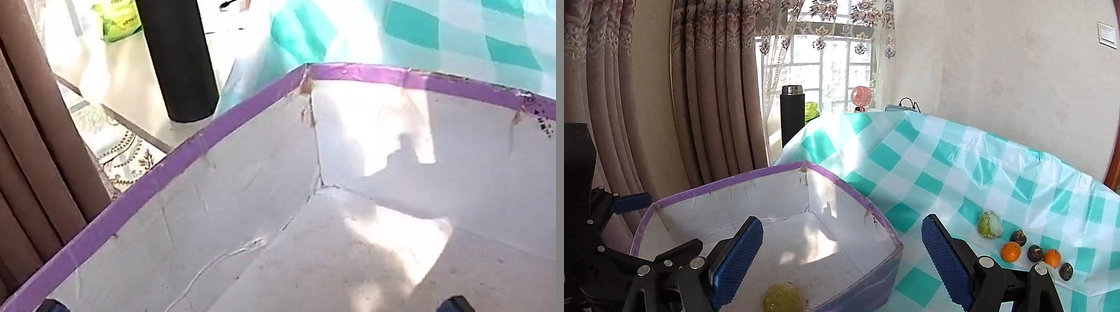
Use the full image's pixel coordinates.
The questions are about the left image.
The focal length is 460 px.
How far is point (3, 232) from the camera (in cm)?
69.0
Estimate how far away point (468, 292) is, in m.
0.28
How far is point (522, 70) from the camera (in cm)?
39.7
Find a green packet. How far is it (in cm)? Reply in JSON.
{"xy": [117, 20], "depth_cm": 86.9}
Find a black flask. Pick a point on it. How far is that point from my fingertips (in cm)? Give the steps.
Where the fingertips would meet: at (255, 297), depth: about 13.1 cm
Black flask: at (170, 24), depth: about 45.3 cm
Ahead = object depth - fingertip depth = 45.3 - 13.1 = 32.2 cm
Right of the fingertips: about -8.9 cm
Down from the fingertips: about -19.4 cm
Distance = sqrt(ahead^2 + right^2 + down^2) = sqrt(32.2^2 + (-8.9)^2 + (-19.4)^2) = 38.6 cm
